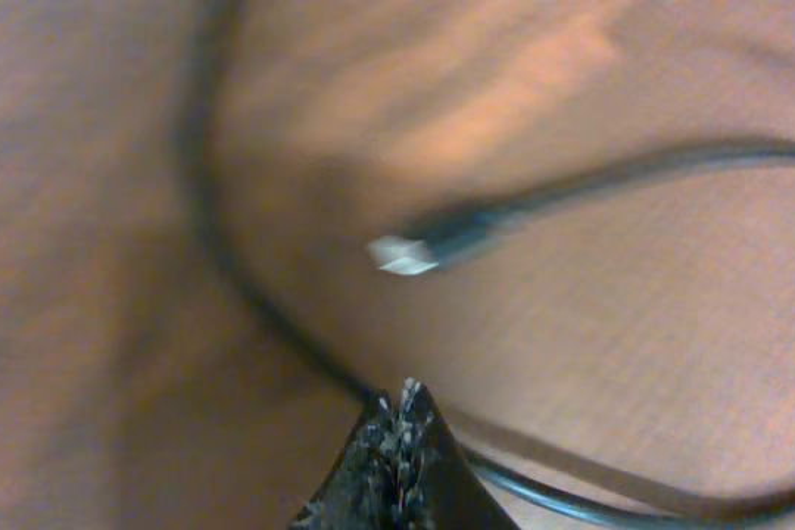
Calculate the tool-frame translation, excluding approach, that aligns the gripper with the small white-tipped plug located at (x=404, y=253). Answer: right 0.4 centimetres, up 2.3 centimetres
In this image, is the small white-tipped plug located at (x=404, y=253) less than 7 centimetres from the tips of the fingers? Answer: yes
